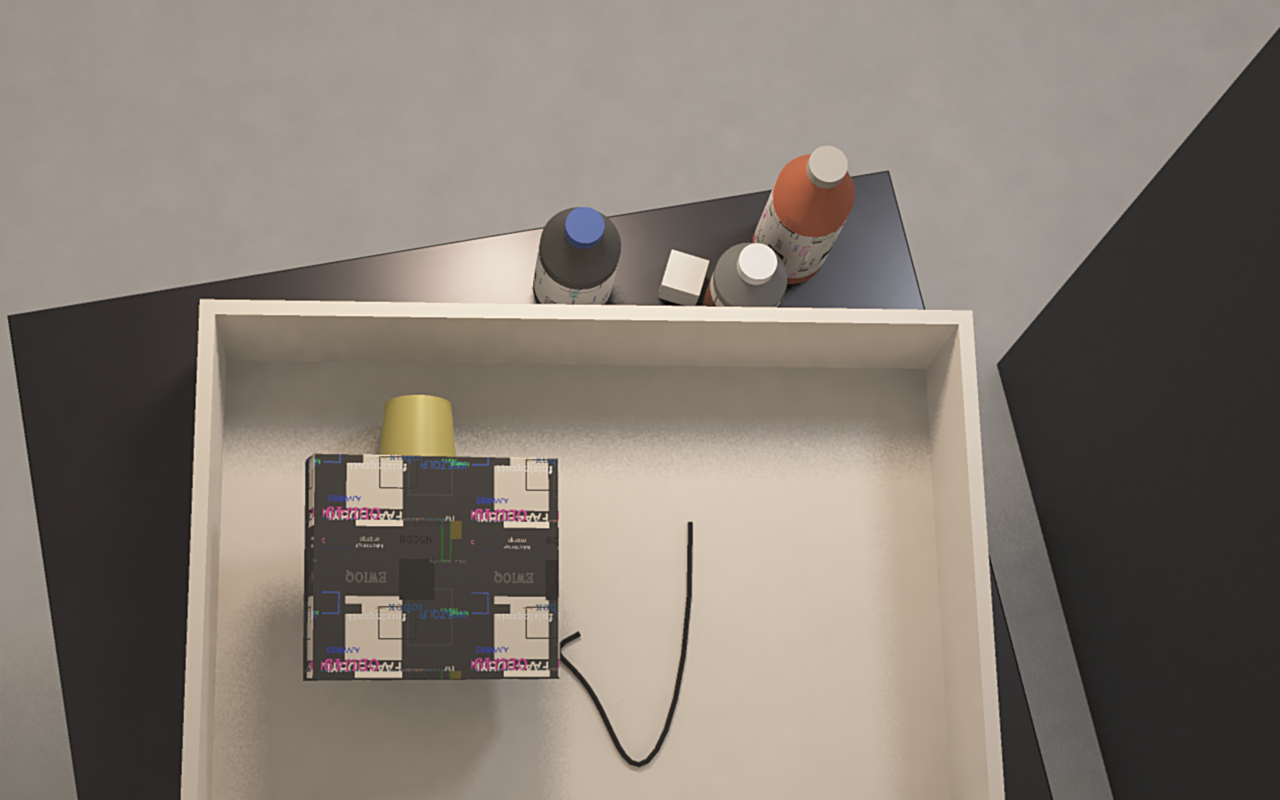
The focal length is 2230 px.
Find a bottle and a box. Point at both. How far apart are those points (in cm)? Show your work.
Bottle: pixel (747, 278), depth ≈ 175.5 cm
Box: pixel (430, 568), depth ≈ 165.5 cm
Gap across the image ≈ 32.6 cm
Depth gap = 175.5 - 165.5 = 10.0 cm
Straight-line distance = √(gap across the image² + depth gap²) = √(32.6² + 10.0²) = 34.1 cm
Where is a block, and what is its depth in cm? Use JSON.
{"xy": [683, 279], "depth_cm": 183.7}
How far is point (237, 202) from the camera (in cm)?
265.0
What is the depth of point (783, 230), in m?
1.783
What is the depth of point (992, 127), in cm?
278.0
